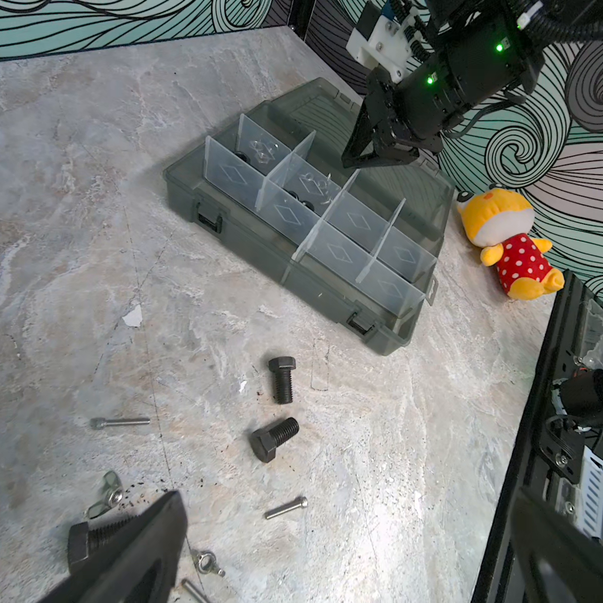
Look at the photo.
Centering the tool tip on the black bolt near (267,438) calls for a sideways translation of 6.9 cm to the left.
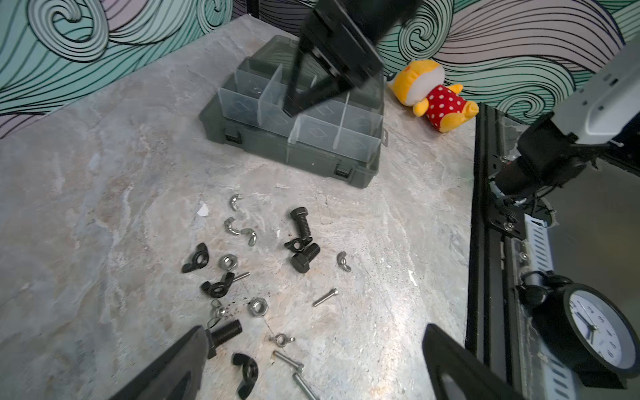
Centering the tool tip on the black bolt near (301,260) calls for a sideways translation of 1.9 cm to the left.
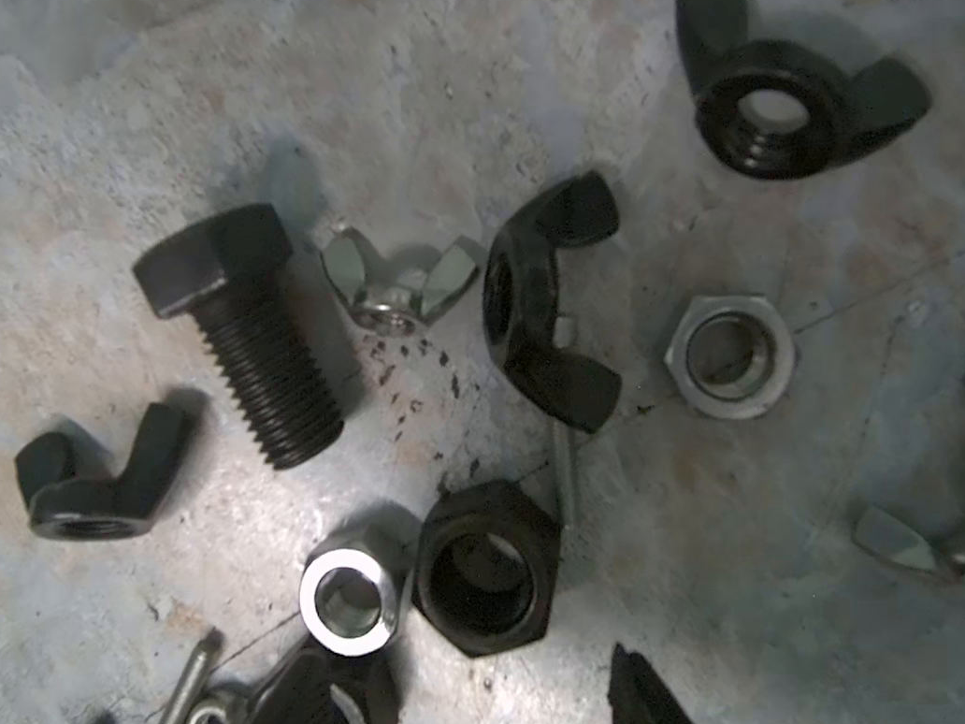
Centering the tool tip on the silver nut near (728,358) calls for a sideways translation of 4.7 cm to the right.
